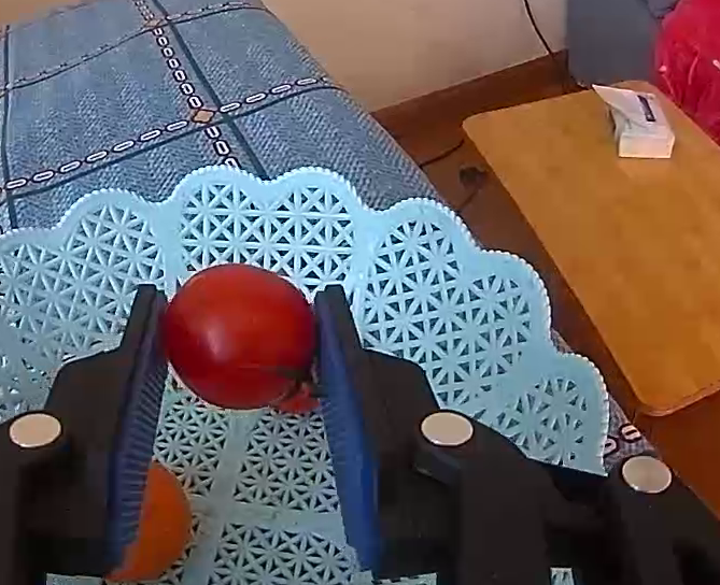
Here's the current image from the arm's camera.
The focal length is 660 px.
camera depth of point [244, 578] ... 7 inches
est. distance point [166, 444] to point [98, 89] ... 10 inches
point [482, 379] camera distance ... 8 inches
